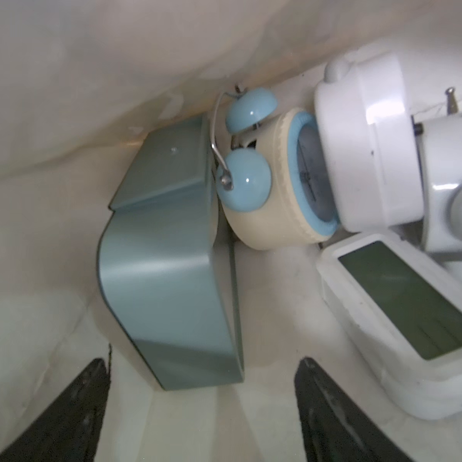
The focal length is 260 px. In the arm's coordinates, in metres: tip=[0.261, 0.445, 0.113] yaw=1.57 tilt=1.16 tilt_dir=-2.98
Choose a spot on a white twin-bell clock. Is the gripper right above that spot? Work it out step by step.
White twin-bell clock: at (461, 168)
Where the gripper would land: (238, 397)
Offset right in the picture ~ 0.125 m
Offset up in the picture ~ 0.083 m
Picture right, in the arm's axes = (cos(yaw), sin(yaw)) = (cos(1.57), sin(1.57)) = (0.001, 1.000)
Picture up, in the arm's axes = (-sin(yaw), cos(yaw)) = (-1.000, 0.001)
Move = offset right * picture right + offset up * picture up = 0.125 * (0.001, 1.000) + 0.083 * (-1.000, 0.001) = (-0.083, 0.125) m
Goal = tip + move = (0.261, 0.445) + (-0.083, 0.125) = (0.178, 0.570) m
Distance to move = sqrt((-0.083)**2 + 0.125**2) = 0.150 m
Lined up (within 0.02 m)? 0.150 >= 0.02, so no
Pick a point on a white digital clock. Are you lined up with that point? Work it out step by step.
White digital clock: at (409, 315)
Where the gripper would land: (238, 397)
Offset right in the picture ~ 0.086 m
Offset up in the picture ~ 0.028 m
Picture right, in the arm's axes = (cos(yaw), sin(yaw)) = (cos(1.57), sin(1.57)) = (0.001, 1.000)
Picture up, in the arm's axes = (-sin(yaw), cos(yaw)) = (-1.000, 0.001)
Move = offset right * picture right + offset up * picture up = 0.086 * (0.001, 1.000) + 0.028 * (-1.000, 0.001) = (-0.028, 0.086) m
Goal = tip + move = (0.261, 0.445) + (-0.028, 0.086) = (0.233, 0.531) m
Distance to move = sqrt((-0.028)**2 + 0.086**2) = 0.090 m
Lined up (within 0.02 m)? 0.090 >= 0.02, so no
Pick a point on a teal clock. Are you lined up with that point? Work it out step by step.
Teal clock: at (169, 280)
Where the gripper would land: (238, 397)
Offset right in the picture ~ -0.004 m
Offset up in the picture ~ 0.025 m
Picture right, in the arm's axes = (cos(yaw), sin(yaw)) = (cos(1.57), sin(1.57)) = (0.001, 1.000)
Picture up, in the arm's axes = (-sin(yaw), cos(yaw)) = (-1.000, 0.001)
Move = offset right * picture right + offset up * picture up = -0.004 * (0.001, 1.000) + 0.025 * (-1.000, 0.001) = (-0.025, -0.004) m
Goal = tip + move = (0.261, 0.445) + (-0.025, -0.004) = (0.236, 0.441) m
Distance to move = sqrt((-0.025)**2 + (-0.004)**2) = 0.025 m
Lined up (within 0.02 m)? 0.025 >= 0.02, so no
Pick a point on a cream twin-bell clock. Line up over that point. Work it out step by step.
Cream twin-bell clock: at (273, 208)
Where the gripper would land: (238, 397)
Offset right in the picture ~ 0.035 m
Offset up in the picture ~ 0.084 m
Picture right, in the arm's axes = (cos(yaw), sin(yaw)) = (cos(1.57), sin(1.57)) = (0.001, 1.000)
Picture up, in the arm's axes = (-sin(yaw), cos(yaw)) = (-1.000, 0.001)
Move = offset right * picture right + offset up * picture up = 0.035 * (0.001, 1.000) + 0.084 * (-1.000, 0.001) = (-0.084, 0.035) m
Goal = tip + move = (0.261, 0.445) + (-0.084, 0.035) = (0.177, 0.480) m
Distance to move = sqrt((-0.084)**2 + 0.035**2) = 0.091 m
Lined up to begin with (within 0.02 m)? 0.091 >= 0.02, so no
